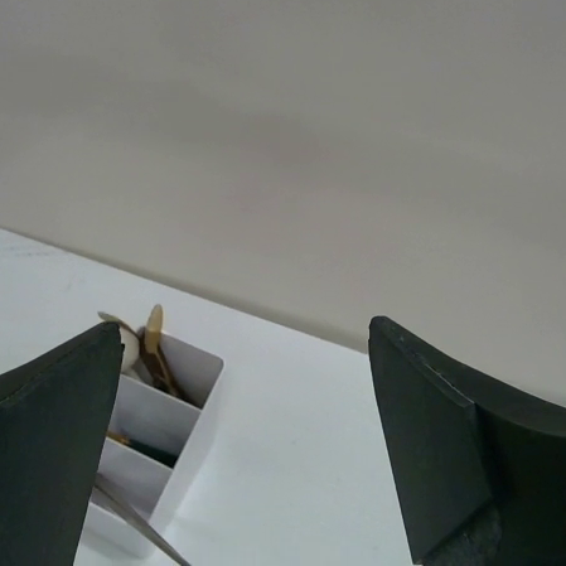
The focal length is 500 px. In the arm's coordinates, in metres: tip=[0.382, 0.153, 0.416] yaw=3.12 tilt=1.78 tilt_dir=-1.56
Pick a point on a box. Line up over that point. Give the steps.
Box: pixel (149, 415)
Where the gripper would land: below the image
Offset right in the image ≈ -0.066 m
Offset up in the image ≈ 0.185 m
Image right, in the arm's axes = (cos(yaw), sin(yaw)) = (cos(3.12), sin(3.12)) = (-1.000, 0.022)
Image up, in the arm's axes = (-sin(yaw), cos(yaw)) = (-0.022, -1.000)
Move = offset right * image right + offset up * image up = -0.066 * (-1.000, 0.022) + 0.185 * (-0.022, -1.000) = (0.062, -0.186) m
Goal = tip + move = (0.382, 0.153) + (0.062, -0.186) = (0.444, -0.033) m
Distance to move = sqrt(0.062^2 + (-0.186)^2) = 0.196 m
Lined up to begin with (within 0.02 m)? 0.196 >= 0.02, so no
